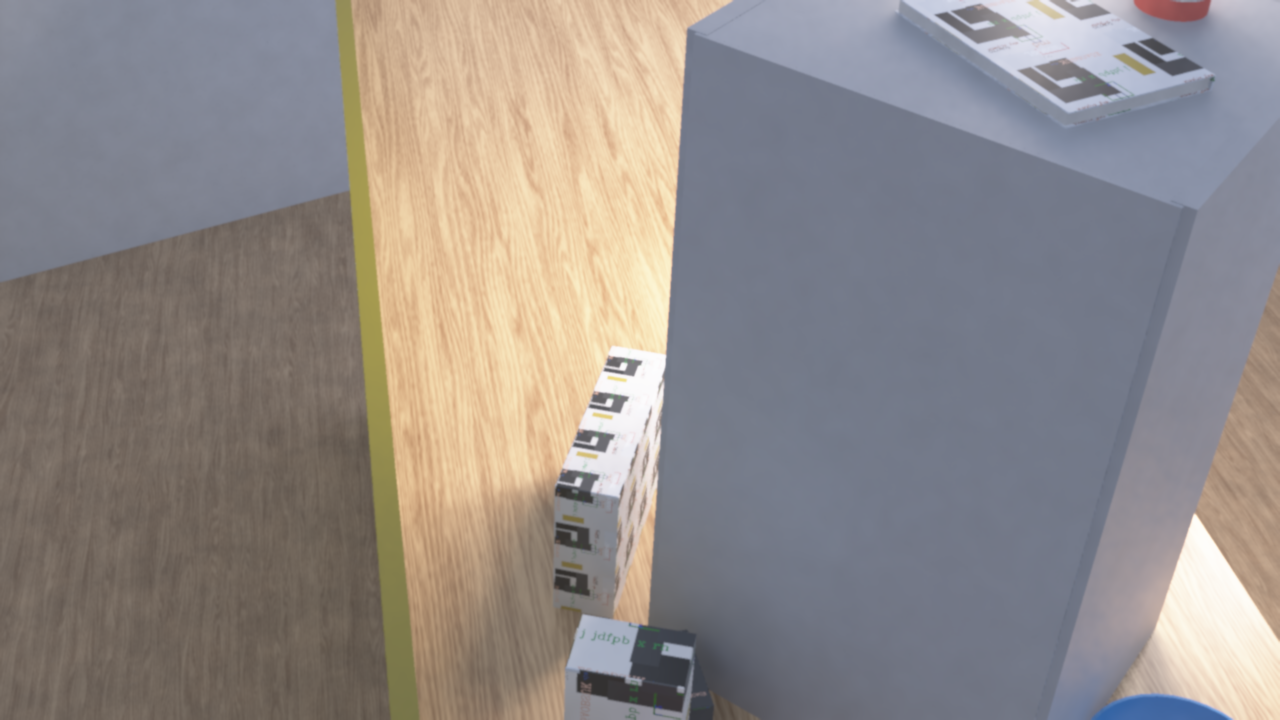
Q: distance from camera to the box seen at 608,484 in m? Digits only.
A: 1.43
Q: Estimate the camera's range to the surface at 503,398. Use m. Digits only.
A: 1.76
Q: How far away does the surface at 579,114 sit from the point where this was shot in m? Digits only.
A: 2.27
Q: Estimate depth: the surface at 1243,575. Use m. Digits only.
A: 2.83
